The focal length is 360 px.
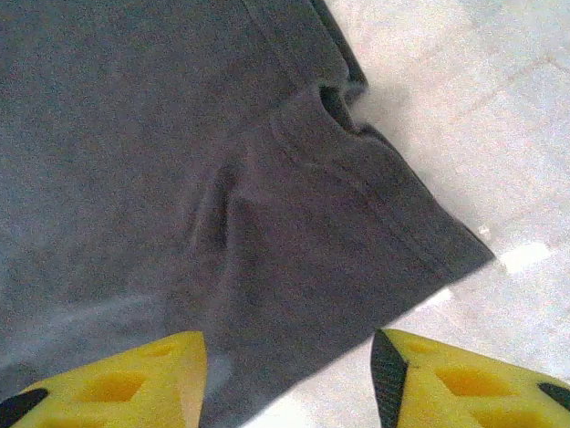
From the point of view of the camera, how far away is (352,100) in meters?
0.15

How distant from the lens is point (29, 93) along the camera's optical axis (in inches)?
7.03

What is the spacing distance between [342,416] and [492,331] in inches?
3.42

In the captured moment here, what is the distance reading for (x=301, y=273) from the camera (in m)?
0.17

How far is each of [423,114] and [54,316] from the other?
9.04 inches

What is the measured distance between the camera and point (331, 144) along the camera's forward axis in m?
0.15

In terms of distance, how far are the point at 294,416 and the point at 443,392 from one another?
0.16 meters

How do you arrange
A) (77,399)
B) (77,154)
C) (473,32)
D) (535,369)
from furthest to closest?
(77,154)
(535,369)
(473,32)
(77,399)

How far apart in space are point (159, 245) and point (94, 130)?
0.07 metres

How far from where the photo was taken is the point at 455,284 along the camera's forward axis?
15.8 centimetres

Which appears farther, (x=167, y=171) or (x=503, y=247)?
(x=167, y=171)

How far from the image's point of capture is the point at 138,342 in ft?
0.67

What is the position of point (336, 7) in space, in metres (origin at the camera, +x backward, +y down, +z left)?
(-0.140, -0.081, -0.020)

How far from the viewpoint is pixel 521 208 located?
0.473 feet

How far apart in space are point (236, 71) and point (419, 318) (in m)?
0.14

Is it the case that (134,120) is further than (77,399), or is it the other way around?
(134,120)

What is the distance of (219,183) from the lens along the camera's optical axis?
168mm

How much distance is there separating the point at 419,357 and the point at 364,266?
3.59 inches

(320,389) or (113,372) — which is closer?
(113,372)

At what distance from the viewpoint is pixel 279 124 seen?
0.509 ft

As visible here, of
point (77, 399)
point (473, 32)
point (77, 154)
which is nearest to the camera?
point (77, 399)

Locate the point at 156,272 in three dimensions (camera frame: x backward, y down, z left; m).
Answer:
(-0.189, 0.031, 0.068)

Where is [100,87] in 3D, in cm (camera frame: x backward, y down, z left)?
(-16.9, -6.1, 8.8)
